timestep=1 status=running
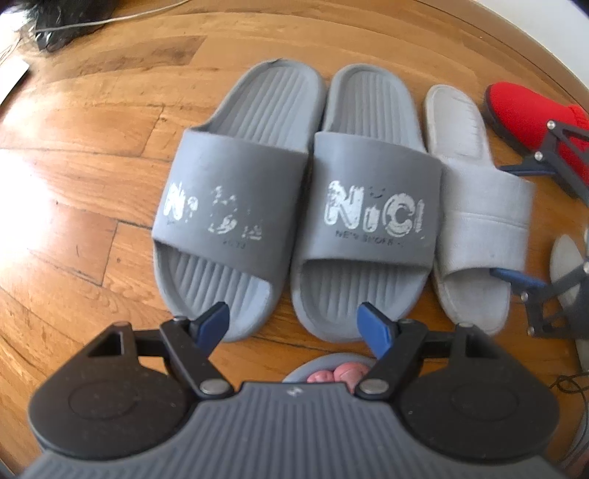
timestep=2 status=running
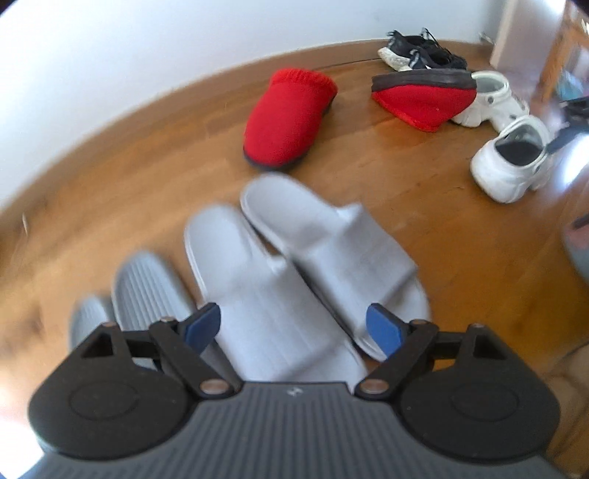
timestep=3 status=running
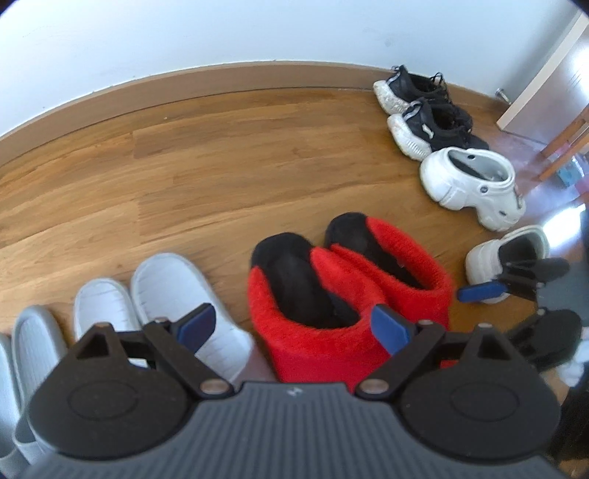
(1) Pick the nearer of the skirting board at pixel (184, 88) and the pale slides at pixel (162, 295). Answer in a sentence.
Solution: Of the pale slides at pixel (162, 295) and the skirting board at pixel (184, 88), the one nearer the lens is the pale slides.
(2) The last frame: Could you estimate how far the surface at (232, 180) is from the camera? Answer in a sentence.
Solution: Along the camera's viewing axis, the surface at (232, 180) is 335 millimeters out.
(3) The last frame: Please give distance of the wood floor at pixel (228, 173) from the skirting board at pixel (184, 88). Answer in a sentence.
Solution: The wood floor at pixel (228, 173) and the skirting board at pixel (184, 88) sit about 182 millimeters from each other.
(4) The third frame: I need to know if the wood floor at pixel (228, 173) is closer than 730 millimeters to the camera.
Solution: Yes
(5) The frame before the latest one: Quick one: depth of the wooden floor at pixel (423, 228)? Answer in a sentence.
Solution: The depth of the wooden floor at pixel (423, 228) is 312 millimeters.
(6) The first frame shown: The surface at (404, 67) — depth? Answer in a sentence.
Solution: The distance from the camera to the surface at (404, 67) is 275 millimeters.
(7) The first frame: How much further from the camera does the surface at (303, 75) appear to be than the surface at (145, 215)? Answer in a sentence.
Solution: The surface at (303, 75) is more remote from the camera than the surface at (145, 215) by 36 millimeters.
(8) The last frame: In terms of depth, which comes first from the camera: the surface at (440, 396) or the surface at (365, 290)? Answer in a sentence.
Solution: Of the surface at (440, 396) and the surface at (365, 290), the camera is closer to the surface at (440, 396).
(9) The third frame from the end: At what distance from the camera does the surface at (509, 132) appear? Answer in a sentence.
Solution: The z-distance from the camera to the surface at (509, 132) is 250 millimeters.
